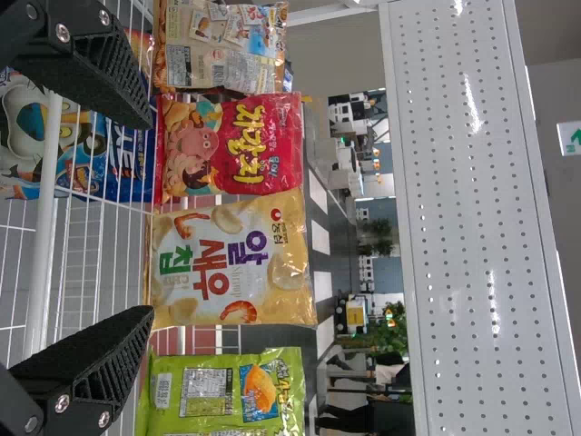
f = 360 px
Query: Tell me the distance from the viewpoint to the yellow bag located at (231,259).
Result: around 47.0 cm
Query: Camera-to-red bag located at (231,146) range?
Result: around 52.0 cm
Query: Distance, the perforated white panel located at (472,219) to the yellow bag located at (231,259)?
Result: around 32.6 cm
